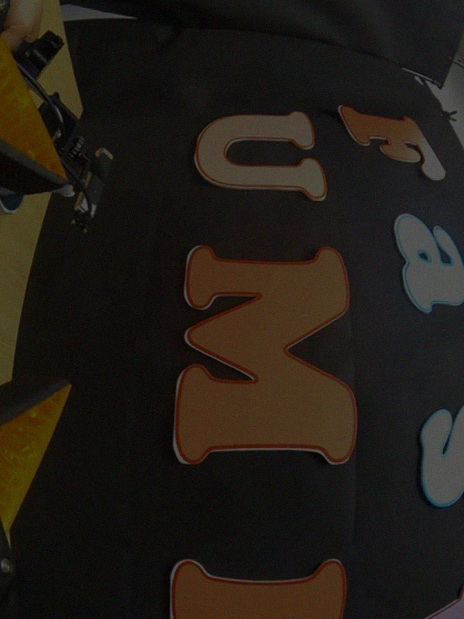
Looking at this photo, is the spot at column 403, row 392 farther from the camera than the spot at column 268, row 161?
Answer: no
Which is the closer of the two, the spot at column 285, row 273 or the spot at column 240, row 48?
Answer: the spot at column 285, row 273
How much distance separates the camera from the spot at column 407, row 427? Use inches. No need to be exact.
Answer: about 18 in
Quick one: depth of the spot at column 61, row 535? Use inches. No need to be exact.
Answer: about 15 in
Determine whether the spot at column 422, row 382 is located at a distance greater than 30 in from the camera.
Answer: no
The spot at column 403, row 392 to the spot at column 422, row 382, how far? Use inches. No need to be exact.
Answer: about 2 in
